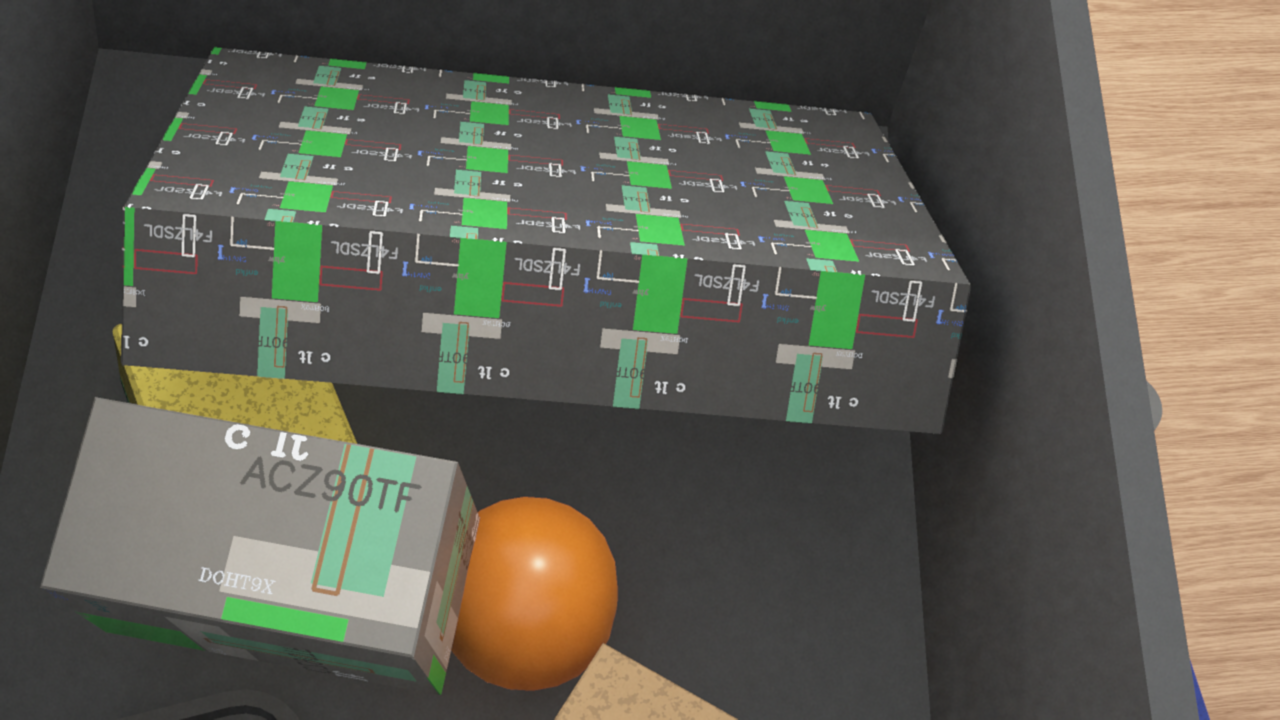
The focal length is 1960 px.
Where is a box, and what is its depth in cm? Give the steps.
Position in the image: (539, 245)
Endpoints: (126, 203), (963, 273)
Apparent size = √((963 - 126)² + (273 - 203)²) = 840 px
Physical size ≈ 29.1 cm
Distance from the camera = focal length × physical size / apparent size = 1960 × 29.1 / 840 = 67.9 cm
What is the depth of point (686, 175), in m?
0.764
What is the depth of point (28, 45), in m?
0.763
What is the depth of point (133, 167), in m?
0.871
